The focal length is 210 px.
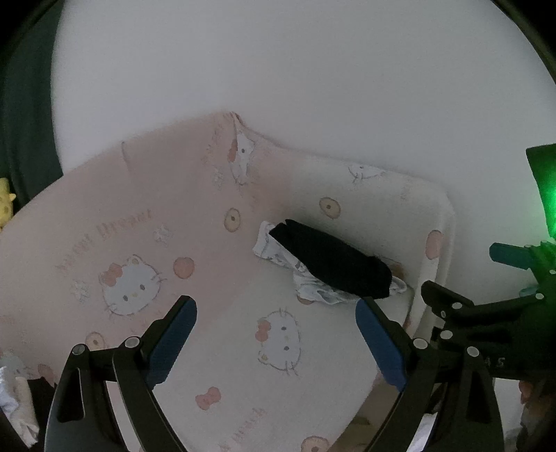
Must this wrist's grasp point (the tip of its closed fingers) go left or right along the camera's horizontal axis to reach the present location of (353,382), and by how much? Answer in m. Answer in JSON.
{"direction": "right", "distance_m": 0.140}

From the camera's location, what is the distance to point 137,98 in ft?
1.497

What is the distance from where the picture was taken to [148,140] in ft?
1.634

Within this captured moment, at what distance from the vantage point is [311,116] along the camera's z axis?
1.626ft

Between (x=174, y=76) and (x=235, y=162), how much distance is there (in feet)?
1.283

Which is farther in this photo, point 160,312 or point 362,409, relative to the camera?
point 160,312

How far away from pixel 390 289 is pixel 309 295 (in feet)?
0.645

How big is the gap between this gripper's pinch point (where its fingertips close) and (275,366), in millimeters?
310

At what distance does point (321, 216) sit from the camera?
542 millimetres

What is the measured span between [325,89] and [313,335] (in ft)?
1.862

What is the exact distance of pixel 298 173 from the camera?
1.766ft

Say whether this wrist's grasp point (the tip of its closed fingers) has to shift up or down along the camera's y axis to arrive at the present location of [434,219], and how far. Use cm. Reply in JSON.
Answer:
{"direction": "up", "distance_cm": 6.8}

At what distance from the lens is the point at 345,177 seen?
463 mm

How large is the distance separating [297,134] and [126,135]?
49.5 cm

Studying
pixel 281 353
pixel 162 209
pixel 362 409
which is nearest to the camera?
pixel 362 409

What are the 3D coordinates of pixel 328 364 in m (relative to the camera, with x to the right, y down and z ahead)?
(0.098, 0.244, 0.344)

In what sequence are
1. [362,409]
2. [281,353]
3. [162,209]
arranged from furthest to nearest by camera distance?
1. [162,209]
2. [281,353]
3. [362,409]

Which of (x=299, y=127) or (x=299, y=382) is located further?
(x=299, y=127)

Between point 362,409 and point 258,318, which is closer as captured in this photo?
point 362,409

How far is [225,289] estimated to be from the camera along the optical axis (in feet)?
1.730

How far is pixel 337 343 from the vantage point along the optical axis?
378 mm

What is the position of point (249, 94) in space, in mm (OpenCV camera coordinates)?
(-86, -440, 561)

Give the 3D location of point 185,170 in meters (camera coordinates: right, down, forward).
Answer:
(-0.275, -0.194, 0.579)

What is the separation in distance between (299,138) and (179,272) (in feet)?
1.591

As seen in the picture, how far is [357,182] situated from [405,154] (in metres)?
0.138

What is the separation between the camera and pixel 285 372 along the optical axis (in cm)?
34.0

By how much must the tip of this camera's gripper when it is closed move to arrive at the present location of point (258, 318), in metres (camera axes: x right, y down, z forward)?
(-0.040, 0.150, 0.321)
